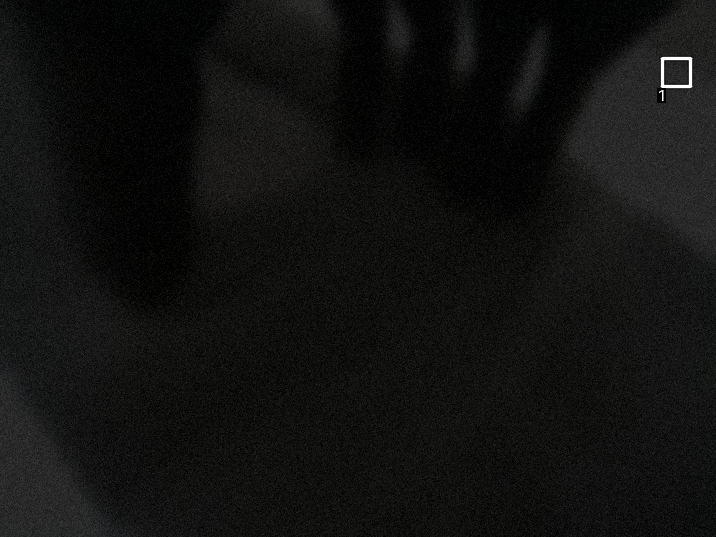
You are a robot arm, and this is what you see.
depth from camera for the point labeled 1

About 17.6 in.

